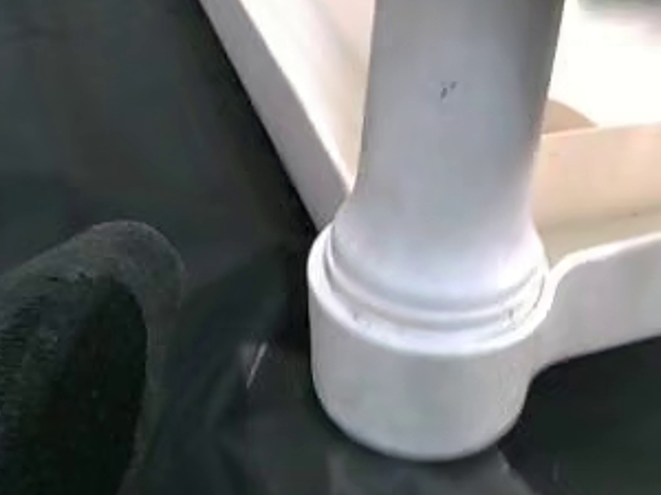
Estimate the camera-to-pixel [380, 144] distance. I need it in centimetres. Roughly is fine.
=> 17
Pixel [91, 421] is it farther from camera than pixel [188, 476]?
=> no
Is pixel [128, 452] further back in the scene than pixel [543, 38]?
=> no
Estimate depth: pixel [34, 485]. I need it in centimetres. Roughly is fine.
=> 7
